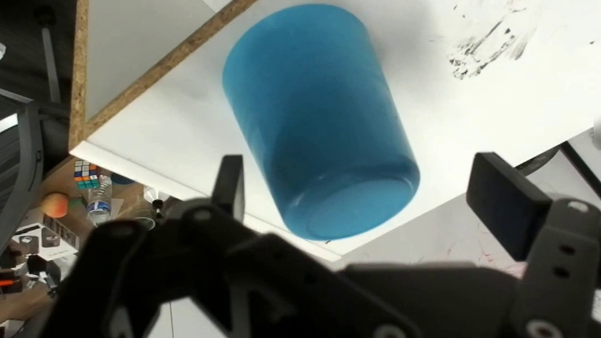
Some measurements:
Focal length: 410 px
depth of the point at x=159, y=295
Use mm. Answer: 103 mm
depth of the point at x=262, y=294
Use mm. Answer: 87 mm
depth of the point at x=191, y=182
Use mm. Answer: 270 mm
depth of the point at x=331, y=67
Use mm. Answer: 169 mm
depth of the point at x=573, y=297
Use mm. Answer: 77 mm
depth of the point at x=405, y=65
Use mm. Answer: 238 mm
